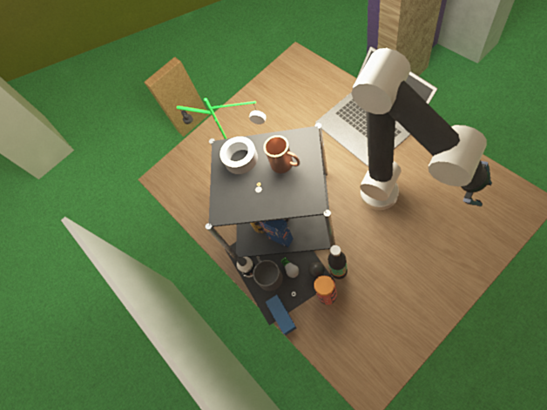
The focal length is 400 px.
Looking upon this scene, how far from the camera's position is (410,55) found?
2541 mm

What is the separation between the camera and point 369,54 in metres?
1.611

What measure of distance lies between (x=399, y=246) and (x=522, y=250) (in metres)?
1.233

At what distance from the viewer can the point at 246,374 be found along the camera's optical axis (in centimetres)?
211.3

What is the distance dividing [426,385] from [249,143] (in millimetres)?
1591

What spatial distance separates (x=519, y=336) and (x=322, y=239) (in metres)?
1.335

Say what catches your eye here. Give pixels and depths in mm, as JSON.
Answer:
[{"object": "box", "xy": [278, 231], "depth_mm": 1355}, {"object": "bottle", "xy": [337, 263], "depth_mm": 1268}, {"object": "mug", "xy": [282, 160], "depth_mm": 1198}, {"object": "ball", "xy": [316, 269], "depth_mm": 1382}]

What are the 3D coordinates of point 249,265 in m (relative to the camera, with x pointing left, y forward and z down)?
(0.084, 1.406, 0.214)

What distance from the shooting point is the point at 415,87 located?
1511 millimetres

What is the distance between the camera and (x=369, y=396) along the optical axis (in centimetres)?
123.7

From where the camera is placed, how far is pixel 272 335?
2280 millimetres

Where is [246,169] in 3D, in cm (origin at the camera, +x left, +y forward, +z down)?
(8.4, 127.4, -11.3)

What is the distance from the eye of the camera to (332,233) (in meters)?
1.303

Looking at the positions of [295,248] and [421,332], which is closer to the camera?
[421,332]

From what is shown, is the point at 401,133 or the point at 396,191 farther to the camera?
the point at 401,133

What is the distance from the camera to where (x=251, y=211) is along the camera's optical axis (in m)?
1.224

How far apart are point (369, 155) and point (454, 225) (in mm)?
439

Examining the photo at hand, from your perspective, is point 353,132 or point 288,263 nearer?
point 288,263
